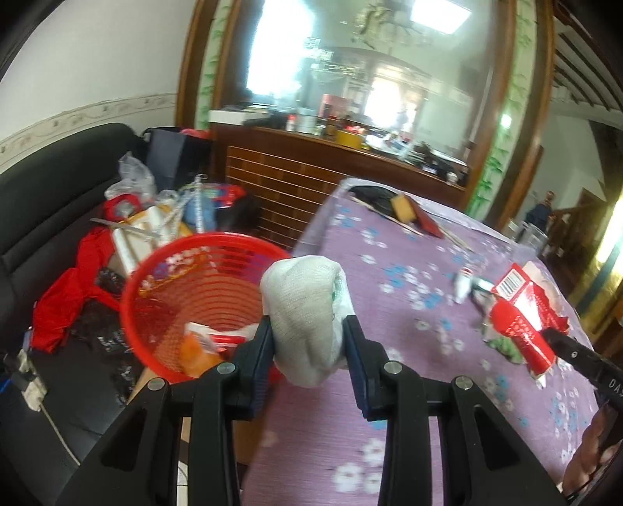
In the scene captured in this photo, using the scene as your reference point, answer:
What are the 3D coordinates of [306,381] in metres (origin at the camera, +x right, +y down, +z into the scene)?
(-0.002, 0.061, 0.110)

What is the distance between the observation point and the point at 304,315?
3.93 inches

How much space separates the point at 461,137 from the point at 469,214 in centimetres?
40.1

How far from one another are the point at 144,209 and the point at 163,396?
0.87m

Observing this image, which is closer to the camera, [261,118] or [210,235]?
[210,235]

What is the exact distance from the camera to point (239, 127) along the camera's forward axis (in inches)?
36.61

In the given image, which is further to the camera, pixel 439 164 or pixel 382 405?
pixel 439 164

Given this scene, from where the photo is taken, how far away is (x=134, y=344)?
0.15 meters

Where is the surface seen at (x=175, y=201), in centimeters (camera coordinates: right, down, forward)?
(-52.1, -22.7, 80.6)

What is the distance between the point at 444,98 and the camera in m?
0.78

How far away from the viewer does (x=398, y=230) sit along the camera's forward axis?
1.700 ft

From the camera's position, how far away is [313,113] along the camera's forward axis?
88.6 cm

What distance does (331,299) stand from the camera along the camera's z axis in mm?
105

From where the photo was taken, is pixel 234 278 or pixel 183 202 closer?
pixel 234 278

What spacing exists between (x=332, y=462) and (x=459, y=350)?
230 mm

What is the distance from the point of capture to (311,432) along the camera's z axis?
164 mm

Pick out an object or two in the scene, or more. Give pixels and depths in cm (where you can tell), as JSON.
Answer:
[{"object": "table", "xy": [344, 422], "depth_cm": 17.5}, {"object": "orange packet", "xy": [201, 350]}, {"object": "red basket", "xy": [156, 280], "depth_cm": 23.9}]

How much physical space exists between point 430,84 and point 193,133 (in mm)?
1114
